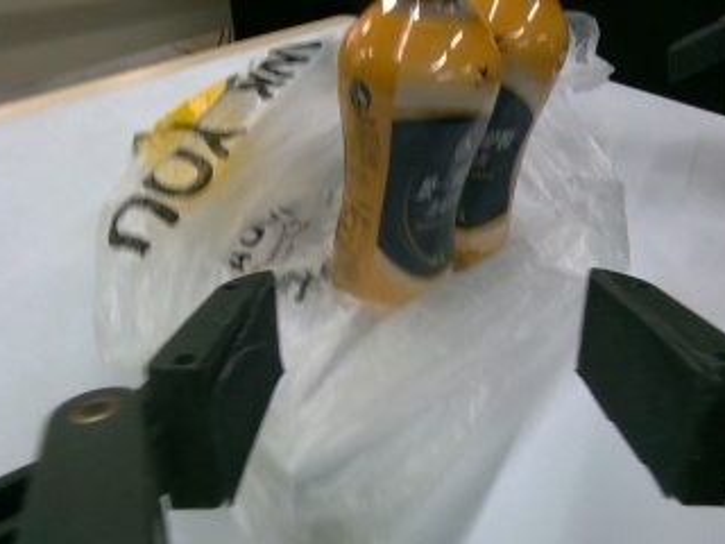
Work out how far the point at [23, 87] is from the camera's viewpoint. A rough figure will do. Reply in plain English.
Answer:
Along the camera's viewing axis, the point at [23, 87] is 139 cm out.
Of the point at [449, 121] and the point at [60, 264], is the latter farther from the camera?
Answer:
Yes
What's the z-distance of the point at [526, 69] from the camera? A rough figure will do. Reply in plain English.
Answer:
In this image, the depth of the point at [526, 69] is roughly 20 cm.
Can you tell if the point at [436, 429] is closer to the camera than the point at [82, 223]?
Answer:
Yes
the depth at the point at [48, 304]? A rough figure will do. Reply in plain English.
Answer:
The distance from the camera to the point at [48, 304] is 24 cm.
